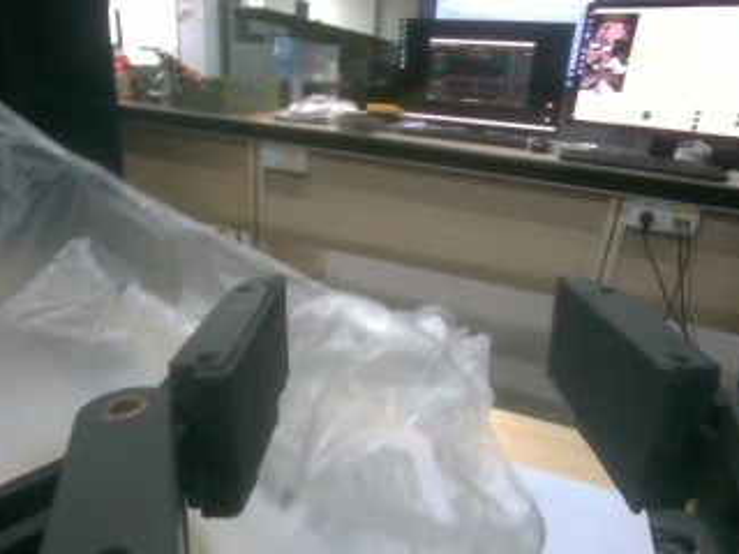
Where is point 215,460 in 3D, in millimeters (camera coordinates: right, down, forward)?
(-22, 26, 72)

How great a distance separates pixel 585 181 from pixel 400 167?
0.594 meters

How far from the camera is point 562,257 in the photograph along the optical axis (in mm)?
1579

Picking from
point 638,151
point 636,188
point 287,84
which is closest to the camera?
point 636,188

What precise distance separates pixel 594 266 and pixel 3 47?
173.2cm

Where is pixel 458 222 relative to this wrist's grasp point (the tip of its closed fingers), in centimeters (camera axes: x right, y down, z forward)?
(28.3, -18.5, 154.0)

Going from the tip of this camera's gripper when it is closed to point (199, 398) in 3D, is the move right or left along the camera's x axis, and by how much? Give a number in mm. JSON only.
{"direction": "left", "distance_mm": 34}

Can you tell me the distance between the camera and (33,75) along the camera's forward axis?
1.314 m

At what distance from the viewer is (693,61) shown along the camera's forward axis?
4.703ft

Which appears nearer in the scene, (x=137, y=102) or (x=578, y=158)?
(x=578, y=158)

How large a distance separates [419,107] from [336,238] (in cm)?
61.7

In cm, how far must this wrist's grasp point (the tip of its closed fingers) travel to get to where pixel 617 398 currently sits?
4.6

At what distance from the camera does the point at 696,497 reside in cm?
7.2

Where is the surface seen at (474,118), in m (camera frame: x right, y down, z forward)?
(0.395, -0.593, 1.875)

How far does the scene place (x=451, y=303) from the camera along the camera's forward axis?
234.6 centimetres

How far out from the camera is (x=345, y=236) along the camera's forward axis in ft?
5.939

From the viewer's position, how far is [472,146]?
4.925ft

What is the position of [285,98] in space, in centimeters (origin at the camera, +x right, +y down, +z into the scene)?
(-35.7, -76.2, 213.9)

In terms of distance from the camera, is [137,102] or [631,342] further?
[137,102]

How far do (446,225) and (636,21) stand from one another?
830mm

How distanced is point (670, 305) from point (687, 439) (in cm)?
161.5

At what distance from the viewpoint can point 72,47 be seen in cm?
129.9

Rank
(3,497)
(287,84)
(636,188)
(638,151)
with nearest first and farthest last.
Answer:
(3,497)
(636,188)
(638,151)
(287,84)

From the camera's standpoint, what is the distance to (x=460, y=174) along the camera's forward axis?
1.583 metres

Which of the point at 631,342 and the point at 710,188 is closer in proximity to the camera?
the point at 631,342

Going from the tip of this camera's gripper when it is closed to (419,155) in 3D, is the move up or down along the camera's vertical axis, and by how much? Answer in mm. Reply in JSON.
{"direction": "up", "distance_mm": 351}

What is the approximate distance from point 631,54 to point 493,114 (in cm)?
48.1
